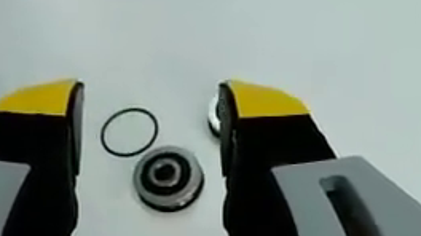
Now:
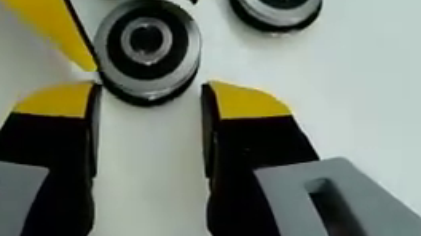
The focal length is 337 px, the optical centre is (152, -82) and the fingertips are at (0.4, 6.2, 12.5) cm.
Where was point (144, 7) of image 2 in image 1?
[158, 153]
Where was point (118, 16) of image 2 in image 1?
[144, 164]
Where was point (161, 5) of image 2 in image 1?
[169, 151]
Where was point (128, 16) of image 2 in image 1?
[150, 162]
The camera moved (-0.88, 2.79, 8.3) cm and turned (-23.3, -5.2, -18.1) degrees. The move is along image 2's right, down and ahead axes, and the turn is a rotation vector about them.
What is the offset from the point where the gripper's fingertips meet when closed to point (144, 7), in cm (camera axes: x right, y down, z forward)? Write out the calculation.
In image 1: (158, 153)
Lens distortion: too large to triangulate
Depth: about 13.4 cm
Right of the camera = (x - centre x) * depth / focal length = (144 - 152) * 13.4 / 337 = -0.3 cm
Down from the camera = (y - centre y) * depth / focal length = (7 - (-82)) * 13.4 / 337 = 3.5 cm
Offset = (right, down, depth) - fingertips = (-0.3, 3.5, 13.4) - (0.4, 6.2, 12.5) = (-0.7, -2.7, 0.9) cm
Between the fingers? no
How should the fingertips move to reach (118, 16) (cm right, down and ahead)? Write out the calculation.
In image 1: (144, 164)
Lens distortion: too large to triangulate
Depth: about 13.1 cm
Right of the camera = (x - centre x) * depth / focal length = (118 - 152) * 13.1 / 337 = -1.3 cm
Down from the camera = (y - centre y) * depth / focal length = (16 - (-82)) * 13.1 / 337 = 3.8 cm
Offset = (right, down, depth) - fingertips = (-1.3, 3.8, 13.1) - (0.4, 6.2, 12.5) = (-1.7, -2.4, 0.6) cm
Between the fingers? no
